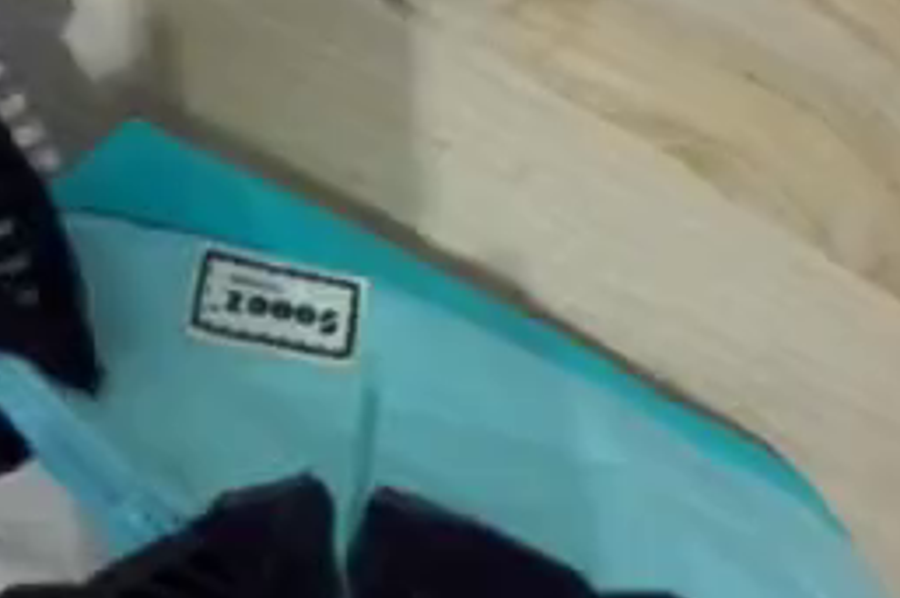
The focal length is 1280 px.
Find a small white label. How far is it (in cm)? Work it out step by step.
Position in the image: (274, 305)
Endpoints: (198, 290), (359, 321)
Apparent span = √((359 - 198)² + (321 - 290)²) = 164 px
Real span ≈ 3.2 cm
Depth = focal length × real span / apparent span = 1280 × 3.2 / 164 = 25.0 cm
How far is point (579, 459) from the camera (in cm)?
23.1
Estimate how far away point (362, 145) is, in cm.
28.8
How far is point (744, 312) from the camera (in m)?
0.320
